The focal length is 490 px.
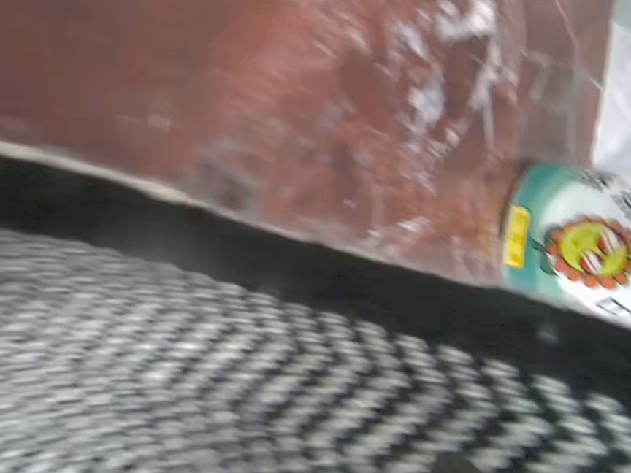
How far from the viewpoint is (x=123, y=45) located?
127 millimetres

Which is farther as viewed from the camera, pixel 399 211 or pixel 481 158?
pixel 481 158

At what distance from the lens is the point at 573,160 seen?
39.4 centimetres

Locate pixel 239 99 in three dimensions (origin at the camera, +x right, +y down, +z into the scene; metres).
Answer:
(-0.026, -0.043, 0.163)

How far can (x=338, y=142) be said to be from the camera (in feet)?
0.68

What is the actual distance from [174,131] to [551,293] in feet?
0.83

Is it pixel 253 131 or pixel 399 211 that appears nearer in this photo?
pixel 253 131

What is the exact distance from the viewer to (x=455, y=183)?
28.1 cm

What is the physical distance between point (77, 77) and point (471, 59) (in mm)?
207

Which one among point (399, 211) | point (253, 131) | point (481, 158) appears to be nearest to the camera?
point (253, 131)

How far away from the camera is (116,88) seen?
0.13 m

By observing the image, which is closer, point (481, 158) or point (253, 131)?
point (253, 131)

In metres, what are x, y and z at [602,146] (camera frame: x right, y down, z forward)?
(0.204, -0.066, 0.438)

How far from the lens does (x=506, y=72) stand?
299 mm

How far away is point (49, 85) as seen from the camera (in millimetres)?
113

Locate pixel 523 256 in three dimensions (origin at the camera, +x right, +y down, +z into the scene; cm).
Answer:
(11.2, 0.9, 32.7)

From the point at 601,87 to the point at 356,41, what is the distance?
270 millimetres

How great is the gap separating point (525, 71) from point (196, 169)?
23.0cm

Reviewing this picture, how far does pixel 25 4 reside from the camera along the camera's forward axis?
105 mm

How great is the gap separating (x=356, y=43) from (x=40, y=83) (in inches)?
5.07

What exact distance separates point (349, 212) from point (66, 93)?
13.1 centimetres

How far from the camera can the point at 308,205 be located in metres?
0.20

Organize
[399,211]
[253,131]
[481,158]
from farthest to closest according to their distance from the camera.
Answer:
[481,158] → [399,211] → [253,131]
